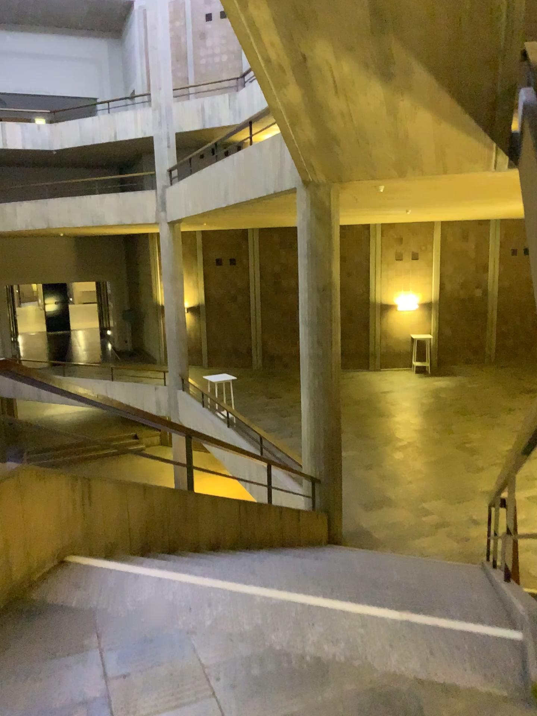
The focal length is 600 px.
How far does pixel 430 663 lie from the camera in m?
1.94

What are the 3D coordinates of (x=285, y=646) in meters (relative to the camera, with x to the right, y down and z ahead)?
(0.06, 1.02, 2.05)

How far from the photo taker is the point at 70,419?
2910mm

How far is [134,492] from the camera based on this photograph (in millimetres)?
3338

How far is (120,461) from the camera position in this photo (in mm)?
3309

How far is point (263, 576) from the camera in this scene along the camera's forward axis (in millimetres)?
2785

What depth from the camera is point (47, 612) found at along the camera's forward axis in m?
2.29

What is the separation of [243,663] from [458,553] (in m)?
3.01

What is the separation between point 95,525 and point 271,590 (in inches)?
40.8

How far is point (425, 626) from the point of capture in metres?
2.14

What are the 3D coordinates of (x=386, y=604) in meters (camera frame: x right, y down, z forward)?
(0.46, 0.98, 2.30)

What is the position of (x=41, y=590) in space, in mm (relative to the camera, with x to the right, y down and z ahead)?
(-924, 984, 2439)

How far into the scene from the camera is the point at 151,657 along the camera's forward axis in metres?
2.01

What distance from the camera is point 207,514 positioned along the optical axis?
425cm
